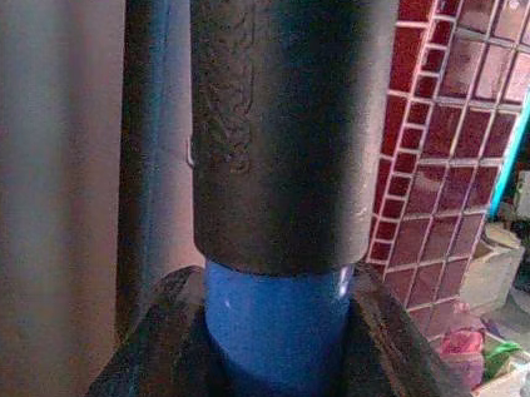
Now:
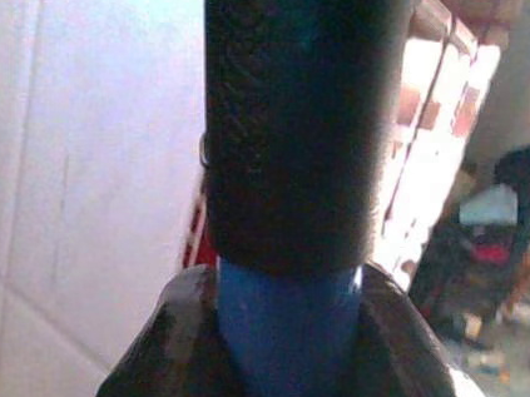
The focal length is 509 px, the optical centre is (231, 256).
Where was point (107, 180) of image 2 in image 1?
hidden
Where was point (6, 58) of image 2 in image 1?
hidden
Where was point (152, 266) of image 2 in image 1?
hidden
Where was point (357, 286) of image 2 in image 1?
on the gripper
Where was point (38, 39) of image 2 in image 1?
hidden
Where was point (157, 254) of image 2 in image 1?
hidden
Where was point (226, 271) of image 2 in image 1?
on the gripper
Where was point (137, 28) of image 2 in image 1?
hidden
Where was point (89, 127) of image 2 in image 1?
hidden
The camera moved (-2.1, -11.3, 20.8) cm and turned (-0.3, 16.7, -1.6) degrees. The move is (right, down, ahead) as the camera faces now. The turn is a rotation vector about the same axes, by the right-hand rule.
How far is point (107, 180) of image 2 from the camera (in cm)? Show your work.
Same point in image 1: hidden, so can't triangulate
Estimated depth ~ 28.2 cm
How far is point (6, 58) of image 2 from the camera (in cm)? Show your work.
Same point in image 1: hidden, so can't triangulate
Estimated depth ~ 33.8 cm
